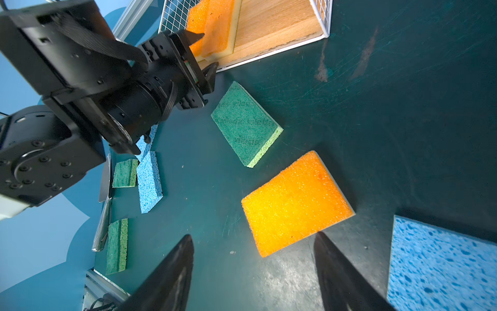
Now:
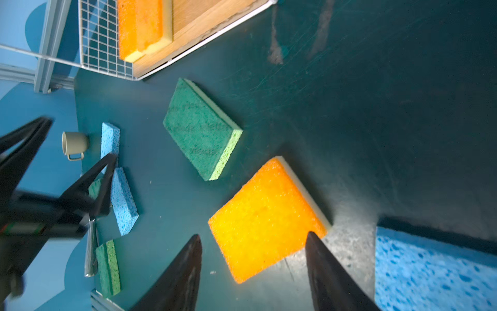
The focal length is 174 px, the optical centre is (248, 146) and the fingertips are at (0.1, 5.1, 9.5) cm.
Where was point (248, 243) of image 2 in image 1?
[278, 221]
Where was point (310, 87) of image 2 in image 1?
[348, 101]
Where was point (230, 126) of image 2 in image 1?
[275, 123]
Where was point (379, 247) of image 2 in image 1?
[396, 226]
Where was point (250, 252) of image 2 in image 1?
[279, 228]
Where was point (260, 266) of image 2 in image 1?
[287, 241]
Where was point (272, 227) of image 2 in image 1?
[303, 207]
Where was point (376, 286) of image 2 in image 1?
[391, 260]
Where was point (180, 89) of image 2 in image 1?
[233, 89]
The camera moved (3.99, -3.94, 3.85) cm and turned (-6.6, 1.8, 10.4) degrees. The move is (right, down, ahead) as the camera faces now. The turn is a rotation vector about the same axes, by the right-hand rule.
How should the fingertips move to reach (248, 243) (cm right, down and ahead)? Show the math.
Same point in image 1: (278, 221)
Lens distortion: small
Corrected for the turn = (278, 221) rotated by (6.6, -1.8, -10.4) degrees = (282, 192)
Shift in y = 192 - 243 = -51 px
Pixels from centre = 192 - 146 = 46 px
Depth = (focal length · move down - pixels from centre · move ahead) / shift = (174 · (-3.94) - 46 · 3.85) / (-51) = (-685.56 - 177.1) / (-51) = -862.66 / (-51) = 16.9 cm
Right of the camera ≈ 0.0 cm
Down from the camera ≈ 8.8 cm
Offset = (right, down, depth) - fingertips = (0.0, 8.8, 16.9) - (0.1, 5.1, 9.5) = (-0.1, 3.7, 7.4) cm
Between the fingers? no
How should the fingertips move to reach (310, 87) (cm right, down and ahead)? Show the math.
Same point in image 1: (348, 101)
Lens distortion: small
Corrected for the turn = (348, 101) rotated by (6.6, -1.8, -10.4) degrees = (333, 62)
Shift in y = 62 - 87 = -25 px
Pixels from centre = 62 - 146 = -84 px
Depth = (focal length · move down - pixels from centre · move ahead) / shift = (174 · (-3.94) - (-84) · 3.85) / (-25) = (-685.56 - (-323.4)) / (-25) = -362.16 / (-25) = 14.5 cm
Right of the camera ≈ 5.1 cm
Down from the camera ≈ -4.6 cm
Offset = (right, down, depth) - fingertips = (5.1, -4.6, 14.5) - (0.1, 5.1, 9.5) = (5.0, -9.7, 5.0) cm
Between the fingers? no
